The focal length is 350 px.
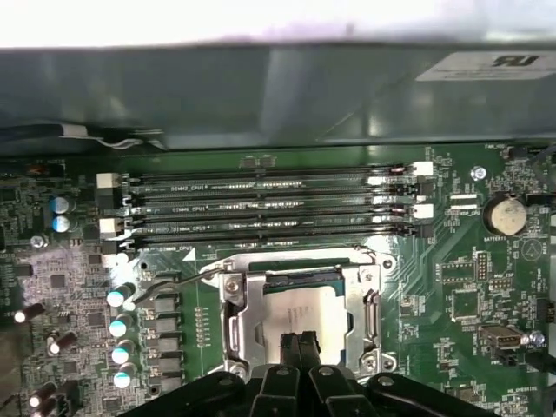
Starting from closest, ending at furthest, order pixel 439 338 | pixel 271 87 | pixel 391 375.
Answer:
1. pixel 271 87
2. pixel 391 375
3. pixel 439 338

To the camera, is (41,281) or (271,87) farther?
(41,281)

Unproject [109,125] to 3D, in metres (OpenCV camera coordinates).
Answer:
(-0.061, -0.032, 0.126)

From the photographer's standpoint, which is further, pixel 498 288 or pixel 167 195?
pixel 498 288

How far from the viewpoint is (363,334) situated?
179 mm

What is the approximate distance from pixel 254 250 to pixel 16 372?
130 millimetres

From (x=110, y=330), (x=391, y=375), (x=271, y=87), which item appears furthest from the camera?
(x=110, y=330)

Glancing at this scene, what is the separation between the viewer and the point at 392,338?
18.7cm

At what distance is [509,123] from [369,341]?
12.2cm

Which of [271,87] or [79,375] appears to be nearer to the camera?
[271,87]

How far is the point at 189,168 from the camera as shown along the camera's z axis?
0.17 meters

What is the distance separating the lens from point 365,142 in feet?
0.56

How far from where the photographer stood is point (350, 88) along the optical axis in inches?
3.31

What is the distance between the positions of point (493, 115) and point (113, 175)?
0.15m

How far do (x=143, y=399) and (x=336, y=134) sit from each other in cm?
16.5

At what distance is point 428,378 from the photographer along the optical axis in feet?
0.62

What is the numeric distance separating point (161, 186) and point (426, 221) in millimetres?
131

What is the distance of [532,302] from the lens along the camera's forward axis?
19.3 cm

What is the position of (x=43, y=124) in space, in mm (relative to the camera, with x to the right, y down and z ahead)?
(-80, -30, 116)

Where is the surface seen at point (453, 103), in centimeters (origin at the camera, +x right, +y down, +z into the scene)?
(5.2, -3.2, 10.1)

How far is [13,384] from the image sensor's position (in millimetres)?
166

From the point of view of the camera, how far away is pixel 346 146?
173 millimetres
